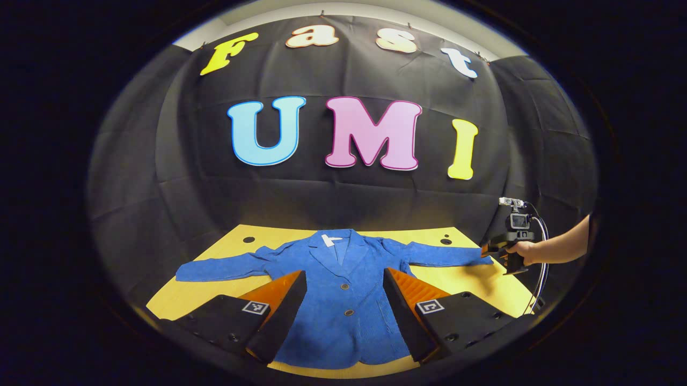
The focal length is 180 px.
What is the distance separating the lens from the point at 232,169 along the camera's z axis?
57.6 cm

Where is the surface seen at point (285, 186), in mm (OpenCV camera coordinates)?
(-213, -45, 612)

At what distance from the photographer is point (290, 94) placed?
460 mm

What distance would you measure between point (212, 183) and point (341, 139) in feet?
1.917

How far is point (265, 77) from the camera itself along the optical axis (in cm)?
41.5

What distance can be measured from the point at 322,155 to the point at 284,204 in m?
0.266

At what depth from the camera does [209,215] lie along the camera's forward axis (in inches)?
25.39

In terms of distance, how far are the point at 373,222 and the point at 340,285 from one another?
362mm

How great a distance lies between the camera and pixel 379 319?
245 mm

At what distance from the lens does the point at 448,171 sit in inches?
23.02

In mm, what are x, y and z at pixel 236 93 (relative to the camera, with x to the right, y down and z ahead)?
(-405, -453, 445)

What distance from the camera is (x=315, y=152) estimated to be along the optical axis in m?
0.557

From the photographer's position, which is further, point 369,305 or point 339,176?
point 339,176

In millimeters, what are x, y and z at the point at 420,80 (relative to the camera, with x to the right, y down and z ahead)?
(284, -486, 434)

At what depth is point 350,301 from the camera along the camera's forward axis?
1.001 feet

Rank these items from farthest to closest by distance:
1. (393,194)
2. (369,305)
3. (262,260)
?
(393,194), (262,260), (369,305)

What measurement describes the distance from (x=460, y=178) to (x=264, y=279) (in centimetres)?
81.4

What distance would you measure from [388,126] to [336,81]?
0.823 ft

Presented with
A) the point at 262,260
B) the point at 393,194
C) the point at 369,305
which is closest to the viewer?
the point at 369,305

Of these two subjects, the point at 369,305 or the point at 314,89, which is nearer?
the point at 369,305

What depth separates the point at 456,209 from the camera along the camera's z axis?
664mm

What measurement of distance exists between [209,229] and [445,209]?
3.712 ft
